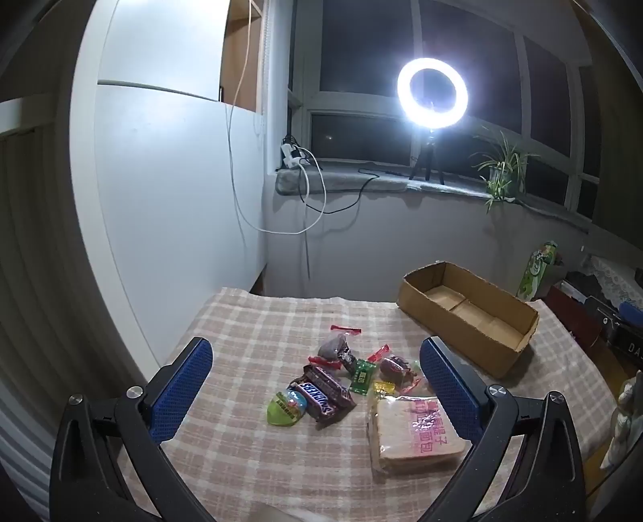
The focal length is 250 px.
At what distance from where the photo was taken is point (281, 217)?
32.28 inches

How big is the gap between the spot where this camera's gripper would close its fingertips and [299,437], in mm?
183

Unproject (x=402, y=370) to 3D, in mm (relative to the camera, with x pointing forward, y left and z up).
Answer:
(288, -110, -133)

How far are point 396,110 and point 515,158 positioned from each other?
85.9 cm

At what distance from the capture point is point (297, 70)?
1.114 m

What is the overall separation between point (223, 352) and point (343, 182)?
61.1 cm

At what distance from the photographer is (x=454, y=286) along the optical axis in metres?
0.496

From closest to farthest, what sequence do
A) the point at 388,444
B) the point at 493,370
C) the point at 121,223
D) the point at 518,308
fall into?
1. the point at 388,444
2. the point at 121,223
3. the point at 493,370
4. the point at 518,308

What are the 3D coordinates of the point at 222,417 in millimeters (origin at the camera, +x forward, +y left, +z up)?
(241, 113, -180)

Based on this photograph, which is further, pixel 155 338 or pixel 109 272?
pixel 155 338

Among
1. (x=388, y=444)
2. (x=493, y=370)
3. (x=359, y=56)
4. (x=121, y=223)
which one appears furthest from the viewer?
(x=359, y=56)

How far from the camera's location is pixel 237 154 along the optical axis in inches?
20.86

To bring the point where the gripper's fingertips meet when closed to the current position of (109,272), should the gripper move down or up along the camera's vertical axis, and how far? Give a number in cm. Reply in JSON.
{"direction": "up", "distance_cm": 2.9}

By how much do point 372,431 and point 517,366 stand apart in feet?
0.959

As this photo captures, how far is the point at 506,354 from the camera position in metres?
0.260

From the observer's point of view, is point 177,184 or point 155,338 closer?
point 155,338

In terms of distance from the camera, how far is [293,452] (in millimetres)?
210

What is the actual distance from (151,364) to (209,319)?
141 mm

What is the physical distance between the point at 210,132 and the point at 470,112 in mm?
1621

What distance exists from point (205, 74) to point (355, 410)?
590 millimetres

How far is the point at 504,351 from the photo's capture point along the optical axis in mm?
262

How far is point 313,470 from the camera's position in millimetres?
191

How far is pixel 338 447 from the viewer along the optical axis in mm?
216

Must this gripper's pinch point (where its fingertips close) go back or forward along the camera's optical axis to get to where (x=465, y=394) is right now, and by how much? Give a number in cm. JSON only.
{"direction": "back", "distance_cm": 6.7}

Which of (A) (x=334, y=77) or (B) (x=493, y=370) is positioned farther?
(A) (x=334, y=77)

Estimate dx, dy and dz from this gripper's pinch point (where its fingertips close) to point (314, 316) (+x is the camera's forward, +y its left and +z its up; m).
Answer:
(0.297, 0.005, -0.051)

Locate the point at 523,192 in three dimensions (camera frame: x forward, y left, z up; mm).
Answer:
(705, -832, 302)
